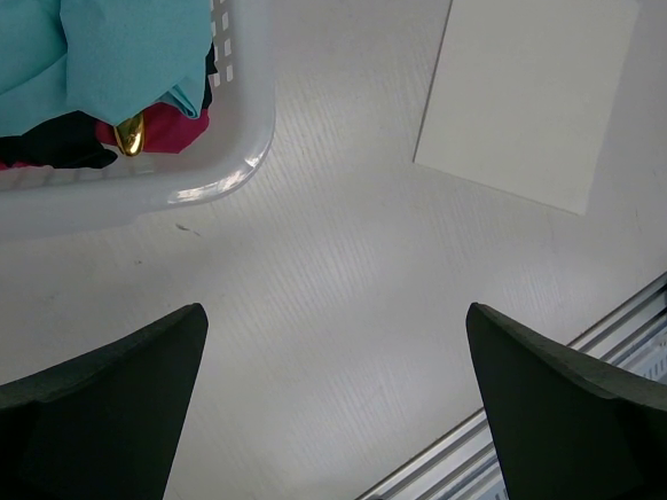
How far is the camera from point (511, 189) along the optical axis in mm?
383

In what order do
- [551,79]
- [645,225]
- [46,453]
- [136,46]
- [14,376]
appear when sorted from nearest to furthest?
[46,453]
[136,46]
[14,376]
[551,79]
[645,225]

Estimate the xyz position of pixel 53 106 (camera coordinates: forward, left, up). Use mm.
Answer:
(156, 96, 49)

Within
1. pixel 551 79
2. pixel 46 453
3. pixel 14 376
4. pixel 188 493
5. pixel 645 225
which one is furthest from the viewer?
pixel 645 225

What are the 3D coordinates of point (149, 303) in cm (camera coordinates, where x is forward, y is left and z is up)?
(27.8, 11.4, -3.3)

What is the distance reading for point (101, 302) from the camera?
26.7 cm

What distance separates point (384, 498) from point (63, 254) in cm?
32.0

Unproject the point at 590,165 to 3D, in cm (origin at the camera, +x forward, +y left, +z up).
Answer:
(41.9, -24.2, 7.9)

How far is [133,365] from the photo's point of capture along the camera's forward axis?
9.9 cm

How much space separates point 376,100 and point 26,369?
0.908ft

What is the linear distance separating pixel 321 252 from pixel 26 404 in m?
0.256

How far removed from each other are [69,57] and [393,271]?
0.252 m

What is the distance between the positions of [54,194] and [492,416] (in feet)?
0.543

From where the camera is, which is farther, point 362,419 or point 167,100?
point 362,419

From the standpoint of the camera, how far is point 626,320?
19.18 inches

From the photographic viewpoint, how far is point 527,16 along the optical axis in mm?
359

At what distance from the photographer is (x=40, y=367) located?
0.852 feet

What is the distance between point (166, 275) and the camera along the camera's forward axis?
0.280m

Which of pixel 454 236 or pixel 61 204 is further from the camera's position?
pixel 454 236

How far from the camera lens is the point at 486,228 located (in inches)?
14.93

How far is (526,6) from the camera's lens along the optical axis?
0.356m

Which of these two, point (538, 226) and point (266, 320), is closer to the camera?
point (266, 320)
